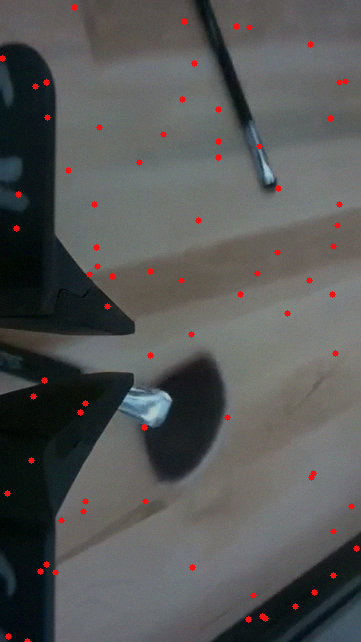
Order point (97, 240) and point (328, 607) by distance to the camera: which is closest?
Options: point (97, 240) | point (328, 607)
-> point (97, 240)
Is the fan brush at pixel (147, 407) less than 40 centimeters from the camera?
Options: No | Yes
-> Yes
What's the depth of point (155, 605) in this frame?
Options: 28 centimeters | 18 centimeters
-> 18 centimeters
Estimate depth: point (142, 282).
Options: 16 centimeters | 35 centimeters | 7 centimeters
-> 16 centimeters
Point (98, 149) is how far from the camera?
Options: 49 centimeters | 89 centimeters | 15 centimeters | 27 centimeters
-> 15 centimeters
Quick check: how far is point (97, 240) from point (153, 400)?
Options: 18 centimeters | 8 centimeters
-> 8 centimeters
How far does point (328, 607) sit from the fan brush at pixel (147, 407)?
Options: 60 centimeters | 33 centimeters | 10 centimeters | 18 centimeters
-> 18 centimeters
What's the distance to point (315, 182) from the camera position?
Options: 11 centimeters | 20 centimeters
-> 20 centimeters
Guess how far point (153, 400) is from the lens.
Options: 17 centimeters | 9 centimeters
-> 17 centimeters
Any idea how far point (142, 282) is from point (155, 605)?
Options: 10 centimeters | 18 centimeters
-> 18 centimeters
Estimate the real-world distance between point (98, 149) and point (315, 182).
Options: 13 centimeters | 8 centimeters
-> 13 centimeters
